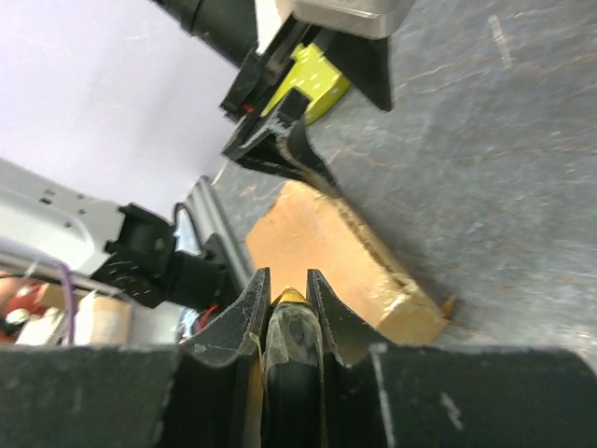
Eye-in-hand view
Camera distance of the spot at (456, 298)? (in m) 0.227m
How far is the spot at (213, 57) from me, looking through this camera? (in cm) 61.8cm
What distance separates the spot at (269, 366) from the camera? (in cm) 8.6cm
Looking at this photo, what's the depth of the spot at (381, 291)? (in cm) 20.8cm
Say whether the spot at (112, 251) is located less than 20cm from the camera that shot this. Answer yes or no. no
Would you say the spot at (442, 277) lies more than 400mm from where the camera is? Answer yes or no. no
